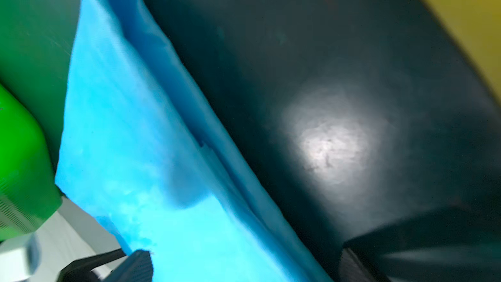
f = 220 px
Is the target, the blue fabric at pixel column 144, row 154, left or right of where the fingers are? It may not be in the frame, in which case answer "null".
left

